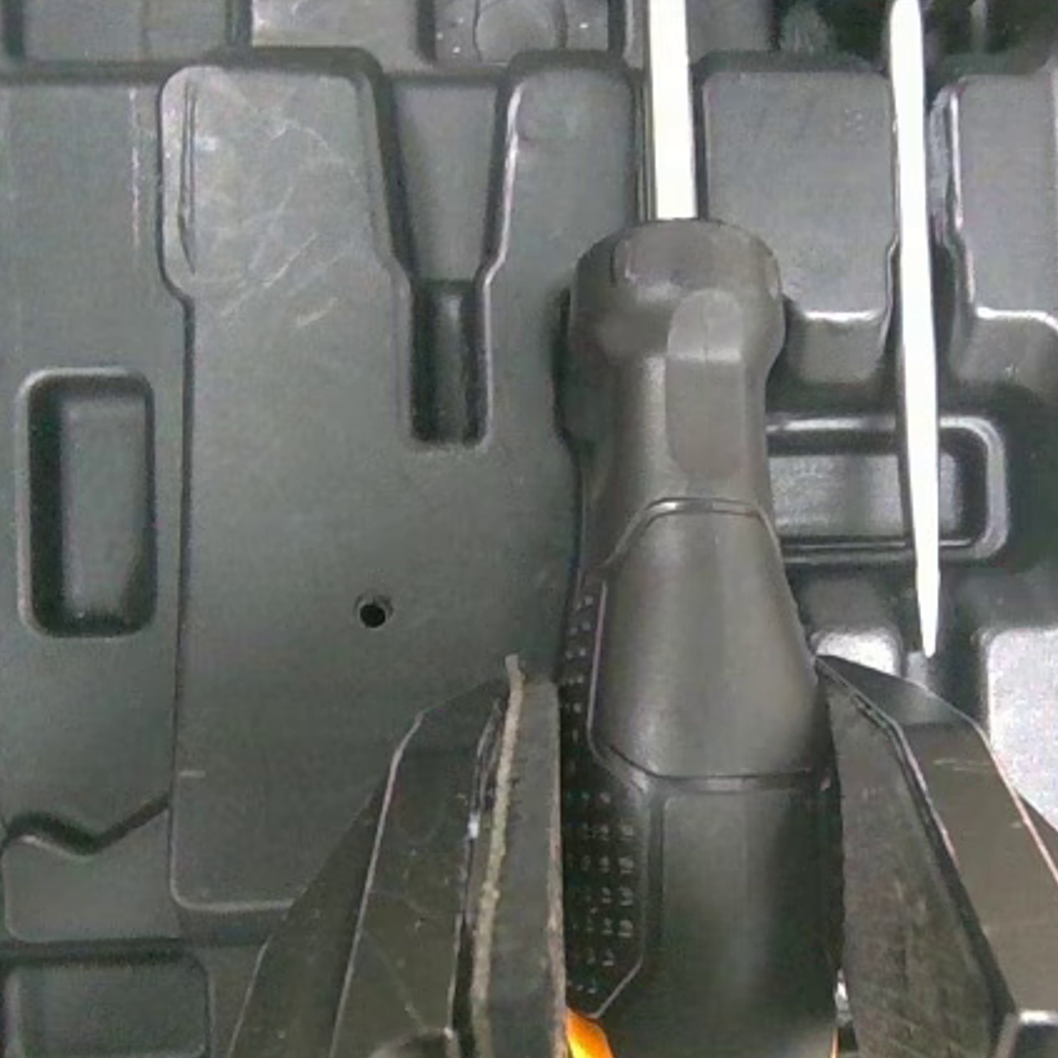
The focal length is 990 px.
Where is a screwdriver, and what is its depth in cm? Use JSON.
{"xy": [701, 1039], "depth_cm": 7.8}
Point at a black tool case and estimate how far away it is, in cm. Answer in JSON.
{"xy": [191, 463], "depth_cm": 10.2}
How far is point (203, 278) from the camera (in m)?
0.102
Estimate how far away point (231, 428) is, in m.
0.103
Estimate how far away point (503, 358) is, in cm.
10.6
